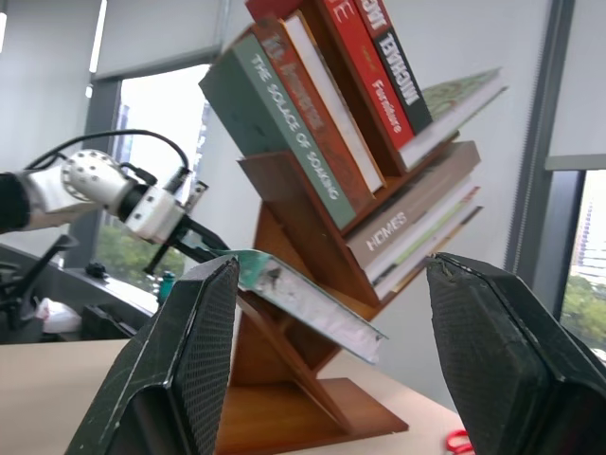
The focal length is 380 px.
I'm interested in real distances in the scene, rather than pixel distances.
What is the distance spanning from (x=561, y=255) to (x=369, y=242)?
1.897ft

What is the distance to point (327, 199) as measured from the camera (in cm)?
41.3

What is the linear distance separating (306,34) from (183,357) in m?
0.405

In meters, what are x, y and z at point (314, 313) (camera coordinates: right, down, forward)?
(0.018, 0.082, 0.365)

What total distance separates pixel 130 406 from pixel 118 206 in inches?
15.69

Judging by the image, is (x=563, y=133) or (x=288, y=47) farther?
(x=563, y=133)

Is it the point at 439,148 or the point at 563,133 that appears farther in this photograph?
the point at 563,133

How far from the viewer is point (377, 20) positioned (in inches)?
16.13

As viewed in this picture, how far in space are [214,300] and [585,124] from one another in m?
0.905

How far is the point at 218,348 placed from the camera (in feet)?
0.260

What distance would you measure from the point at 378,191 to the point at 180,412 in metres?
0.421

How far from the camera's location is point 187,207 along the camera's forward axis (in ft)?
1.400

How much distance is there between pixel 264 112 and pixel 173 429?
358mm

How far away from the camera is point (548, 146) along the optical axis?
76.2 cm

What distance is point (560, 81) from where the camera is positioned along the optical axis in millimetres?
758

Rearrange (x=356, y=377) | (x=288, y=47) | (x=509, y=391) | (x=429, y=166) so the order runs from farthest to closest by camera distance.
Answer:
(x=356, y=377) > (x=429, y=166) > (x=288, y=47) > (x=509, y=391)

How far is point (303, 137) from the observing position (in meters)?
0.394

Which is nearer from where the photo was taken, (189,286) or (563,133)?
(189,286)

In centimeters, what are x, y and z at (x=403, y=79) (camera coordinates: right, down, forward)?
(12.6, -17.6, 43.6)

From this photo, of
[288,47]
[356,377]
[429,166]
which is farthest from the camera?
[356,377]

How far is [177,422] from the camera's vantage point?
60 millimetres

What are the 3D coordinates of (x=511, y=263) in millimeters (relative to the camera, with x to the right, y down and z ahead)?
(456, 72, 785)

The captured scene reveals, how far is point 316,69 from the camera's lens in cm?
40.3
